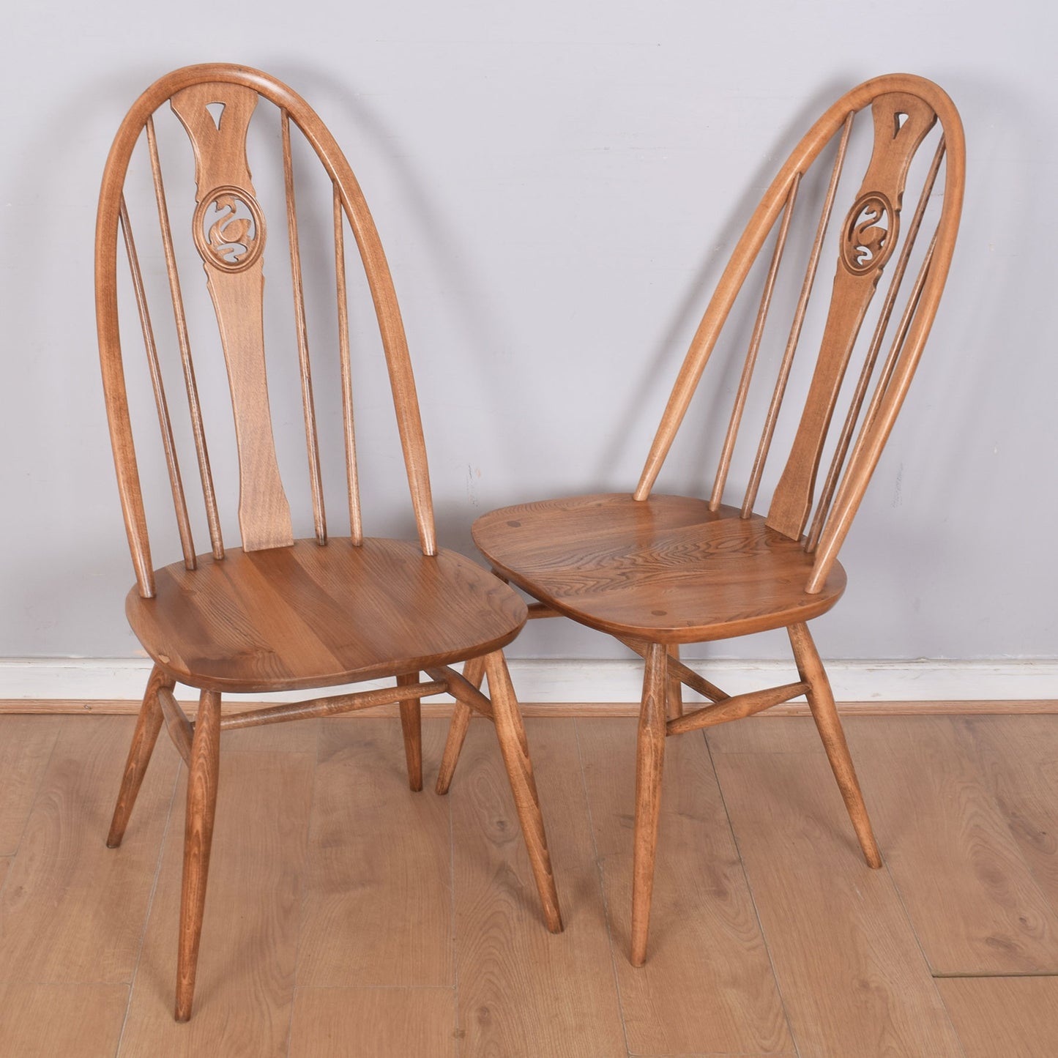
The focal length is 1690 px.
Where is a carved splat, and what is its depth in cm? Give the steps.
Location: (238, 293)
Endpoints: (213, 87), (266, 547)
Apparent span = √((266 − 213)² + (547 − 87)²) = 463 px
Physical span ≈ 51.0 cm
Distance = focal length × physical span / apparent span = 1690 × 51.0 / 463 = 186.2 cm
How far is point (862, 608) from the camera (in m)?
2.218
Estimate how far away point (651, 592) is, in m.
1.762
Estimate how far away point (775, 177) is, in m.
1.936
